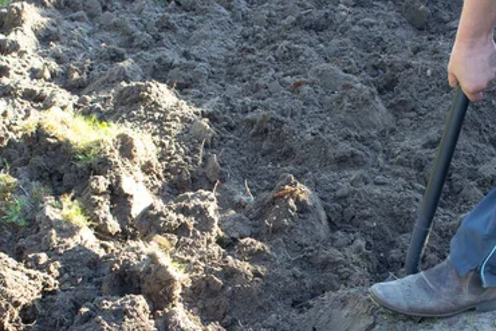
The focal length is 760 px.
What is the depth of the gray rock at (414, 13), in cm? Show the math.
Edges: (417, 0), (417, 29)
Real span: about 24.0 cm
Span in pixels = 29 - 0 = 29 px
Depth = focal length * real span / span in pixels = 760 * 24.0 / 29 = 629.0 cm
